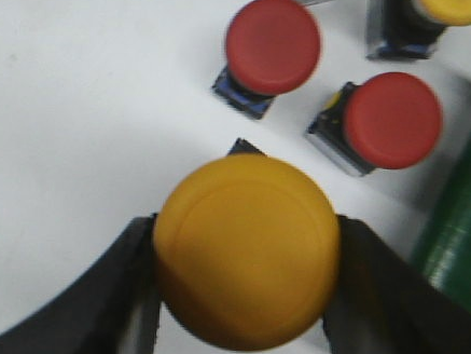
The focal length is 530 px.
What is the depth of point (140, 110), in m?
0.272
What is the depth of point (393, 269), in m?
0.097
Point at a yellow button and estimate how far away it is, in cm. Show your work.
Location: (248, 250)
Edges: (246, 154), (246, 350)
Apparent size = 350 - 154 = 196 px
True size ~ 4.1 cm
Distance from the camera = focal length * true size / apparent size = 530 * 4.1 / 196 = 11.1 cm
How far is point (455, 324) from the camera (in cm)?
7.8
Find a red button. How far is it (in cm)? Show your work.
Location: (272, 38)
Edges: (227, 53), (319, 38)
Apparent size = sqrt((319 - 227)**2 + (53 - 38)**2) = 93 px
True size ~ 3.7 cm
Distance from the camera = focal length * true size / apparent size = 530 * 3.7 / 93 = 21.1 cm
